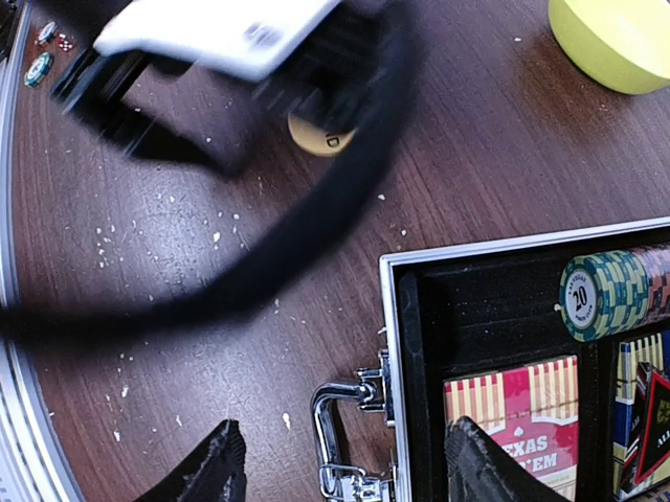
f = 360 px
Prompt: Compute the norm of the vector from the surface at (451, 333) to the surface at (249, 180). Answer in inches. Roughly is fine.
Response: 5 inches.

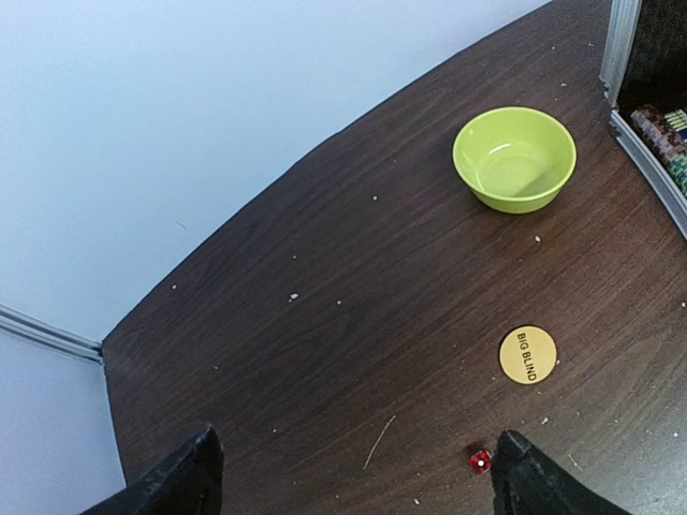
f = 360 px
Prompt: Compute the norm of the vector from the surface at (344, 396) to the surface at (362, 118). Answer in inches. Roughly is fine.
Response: 14 inches.

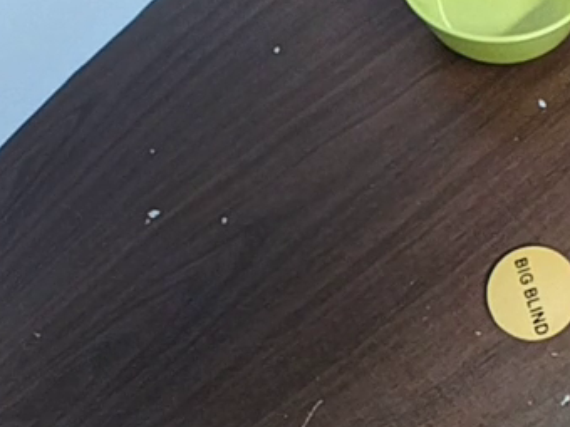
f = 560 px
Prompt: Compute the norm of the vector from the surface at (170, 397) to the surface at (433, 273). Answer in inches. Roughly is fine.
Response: 7 inches.

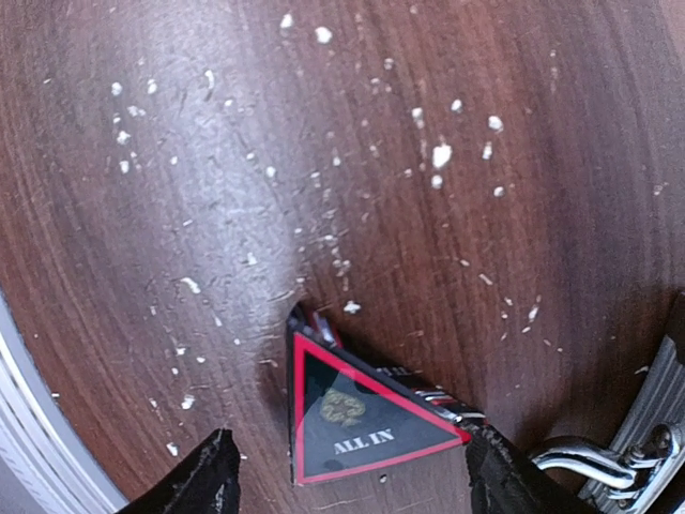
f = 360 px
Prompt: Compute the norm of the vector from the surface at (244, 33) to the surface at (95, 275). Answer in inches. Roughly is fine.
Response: 3 inches.

